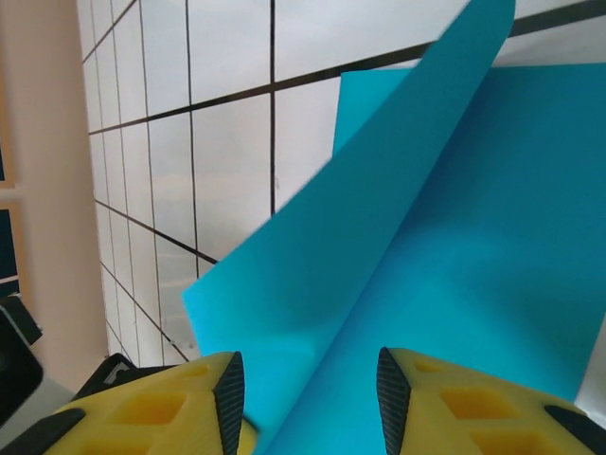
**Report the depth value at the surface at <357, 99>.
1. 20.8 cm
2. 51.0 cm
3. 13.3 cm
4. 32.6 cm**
3. 13.3 cm

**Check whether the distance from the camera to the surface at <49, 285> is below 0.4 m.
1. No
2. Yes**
1. No

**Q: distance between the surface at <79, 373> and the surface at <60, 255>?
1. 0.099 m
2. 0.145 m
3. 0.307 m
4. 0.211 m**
4. 0.211 m

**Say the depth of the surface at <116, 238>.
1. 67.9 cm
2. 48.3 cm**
2. 48.3 cm

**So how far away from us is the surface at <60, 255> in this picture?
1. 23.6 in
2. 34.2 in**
1. 23.6 in

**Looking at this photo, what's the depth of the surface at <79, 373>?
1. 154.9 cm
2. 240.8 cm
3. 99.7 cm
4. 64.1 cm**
4. 64.1 cm

